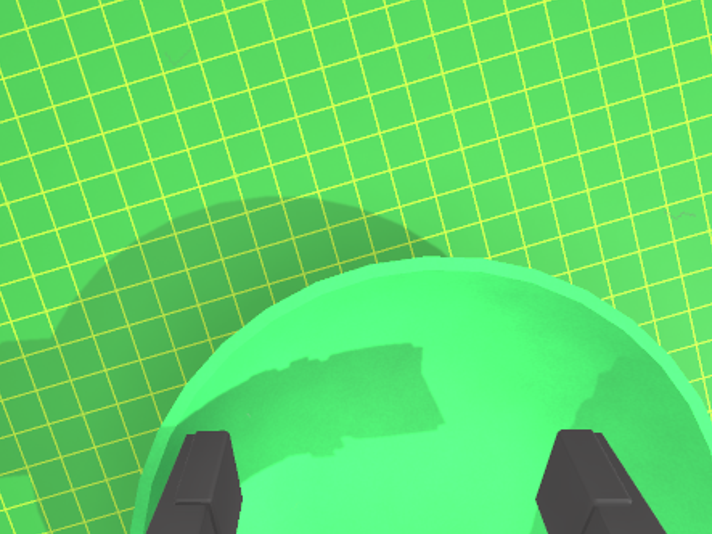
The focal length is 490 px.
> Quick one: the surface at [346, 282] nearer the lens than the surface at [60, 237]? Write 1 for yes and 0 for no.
1
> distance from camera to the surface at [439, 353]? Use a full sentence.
The camera sees the surface at [439, 353] at a depth of 139 millimeters.
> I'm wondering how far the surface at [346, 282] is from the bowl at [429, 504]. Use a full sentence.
A straight line from the bowl at [429, 504] to the surface at [346, 282] would be 79 millimeters long.
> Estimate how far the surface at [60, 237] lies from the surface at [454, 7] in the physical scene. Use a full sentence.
The estimated distance from the surface at [60, 237] to the surface at [454, 7] is 128 millimeters.
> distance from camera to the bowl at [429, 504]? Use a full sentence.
The estimated depth of the bowl at [429, 504] from the camera is 143 millimeters.
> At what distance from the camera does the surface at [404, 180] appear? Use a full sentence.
Along the camera's viewing axis, the surface at [404, 180] is 144 millimeters out.
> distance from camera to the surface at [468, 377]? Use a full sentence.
The distance between the camera and the surface at [468, 377] comes out to 142 millimeters.
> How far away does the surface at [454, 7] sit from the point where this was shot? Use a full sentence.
The image puts the surface at [454, 7] at a depth of 144 millimeters.
